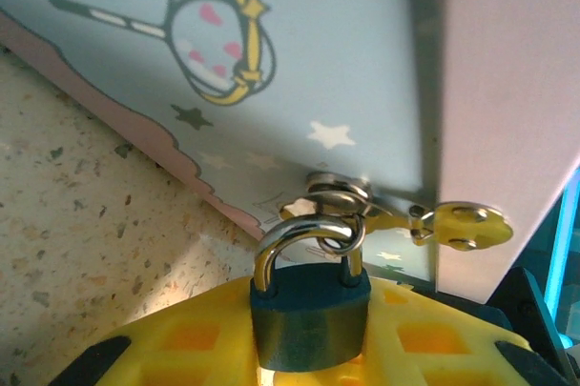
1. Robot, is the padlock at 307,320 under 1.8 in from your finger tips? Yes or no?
Yes
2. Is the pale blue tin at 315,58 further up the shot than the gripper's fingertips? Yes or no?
Yes
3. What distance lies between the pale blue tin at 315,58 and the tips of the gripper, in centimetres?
Roughly 7 cm
